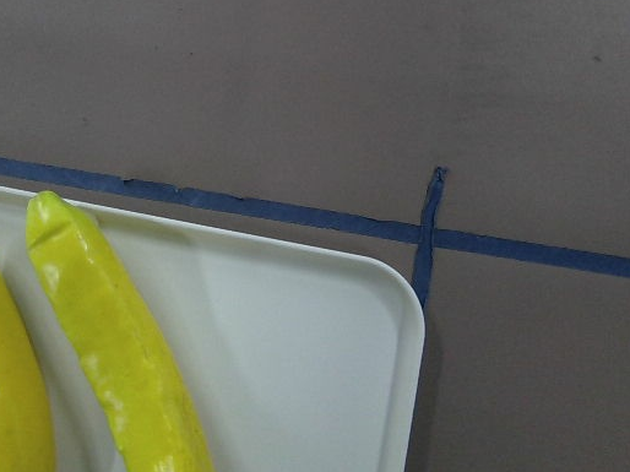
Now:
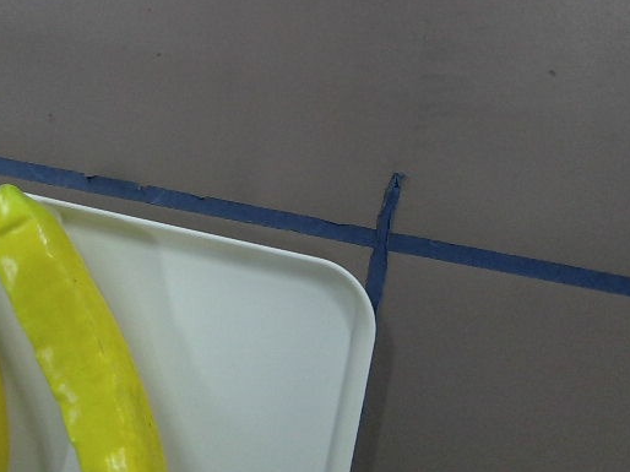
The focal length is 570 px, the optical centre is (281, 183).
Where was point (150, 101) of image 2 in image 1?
[184, 101]
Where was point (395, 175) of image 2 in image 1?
[437, 169]
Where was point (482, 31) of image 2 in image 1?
[522, 18]
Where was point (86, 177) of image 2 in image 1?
[123, 180]
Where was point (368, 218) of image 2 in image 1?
[411, 214]
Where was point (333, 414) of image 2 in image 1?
[384, 416]
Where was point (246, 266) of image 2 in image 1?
[289, 266]
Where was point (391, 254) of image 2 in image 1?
[437, 250]
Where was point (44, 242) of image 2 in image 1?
[85, 247]
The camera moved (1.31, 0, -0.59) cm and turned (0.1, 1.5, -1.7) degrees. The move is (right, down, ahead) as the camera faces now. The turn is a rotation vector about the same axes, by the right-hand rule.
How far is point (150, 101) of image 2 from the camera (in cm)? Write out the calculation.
Same point in image 1: (184, 101)
Lens distortion: small
With the camera's turn undone = (184, 101) rotated by (-0.1, -1.5, 1.7) degrees = (171, 99)
Disparity in x = 171 − 150 = 21 px
Pixels from centre = 171 − 281 = -110 px
Depth = (focal length × move right − pixels from centre × move ahead) ÷ disparity = (570 × 1.31 − (-110) × (-0.59)) ÷ 21 = (746.7 − 64.9) ÷ 21 = 681.8 ÷ 21 = 32.5 cm
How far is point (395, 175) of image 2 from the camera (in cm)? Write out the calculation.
Same point in image 1: (437, 169)
Lens distortion: small
With the camera's turn undone = (437, 169) rotated by (-0.1, -1.5, 1.7) degrees = (421, 174)
Disparity in x = 421 − 395 = 26 px
Pixels from centre = 421 − 281 = 140 px
Depth = (focal length × move right − pixels from centre × move ahead) ÷ disparity = (570 × 1.31 − 140 × (-0.59)) ÷ 26 = (746.7 − (-82.6)) ÷ 26 = 829.3 ÷ 26 = 31.9 cm
